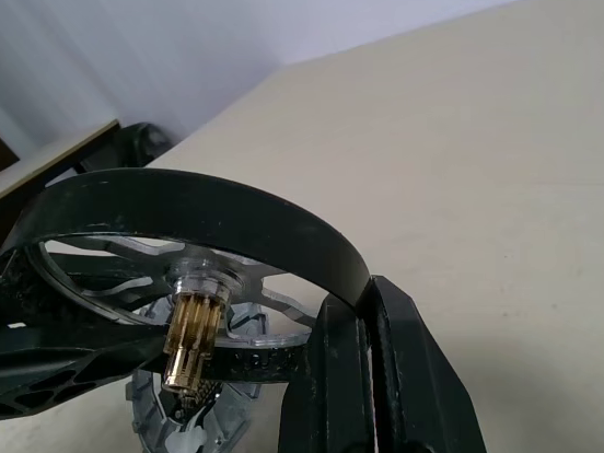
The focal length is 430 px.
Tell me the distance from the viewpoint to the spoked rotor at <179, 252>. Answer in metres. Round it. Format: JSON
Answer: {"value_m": 0.10}
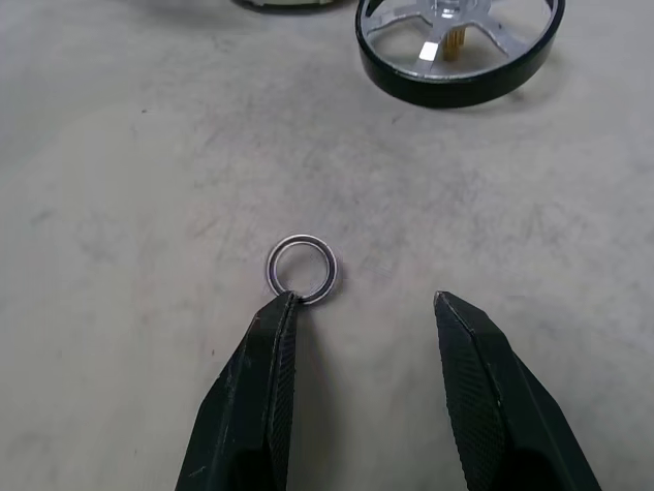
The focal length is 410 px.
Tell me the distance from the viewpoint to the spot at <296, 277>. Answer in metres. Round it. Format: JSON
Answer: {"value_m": 0.12}
